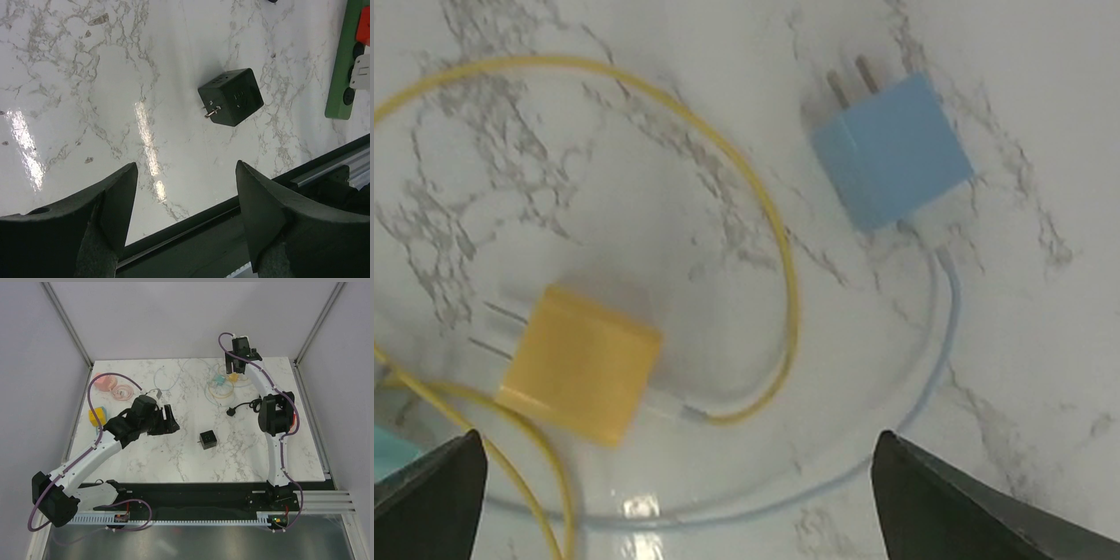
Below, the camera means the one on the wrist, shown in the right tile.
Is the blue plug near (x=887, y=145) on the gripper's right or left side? Right.
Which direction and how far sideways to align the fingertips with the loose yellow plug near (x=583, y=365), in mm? 29 mm left.
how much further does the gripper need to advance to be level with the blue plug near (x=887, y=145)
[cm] 12.9 cm.
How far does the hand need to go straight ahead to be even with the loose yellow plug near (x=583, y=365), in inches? 2.3 in.
